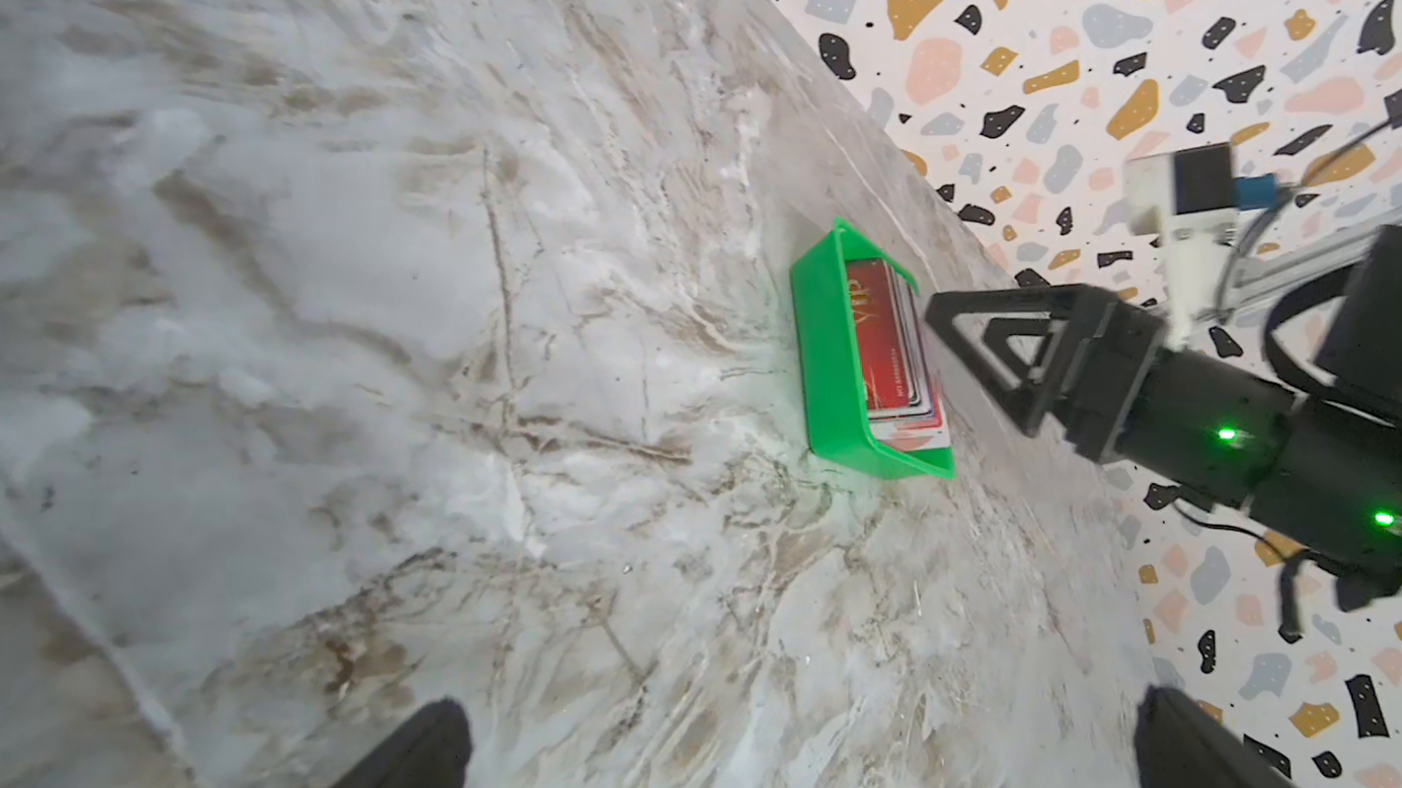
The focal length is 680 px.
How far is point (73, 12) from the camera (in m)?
0.171
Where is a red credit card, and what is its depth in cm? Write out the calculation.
Location: (874, 306)
Edge pixels: (869, 260), (894, 409)
Apparent size = √((894 - 869)² + (409 - 260)²) = 151 px
Actual size ≈ 8.8 cm
Distance = focal length × actual size / apparent size = 680 × 8.8 / 151 = 39.6 cm
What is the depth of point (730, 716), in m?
0.258
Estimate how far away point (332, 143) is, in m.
0.212
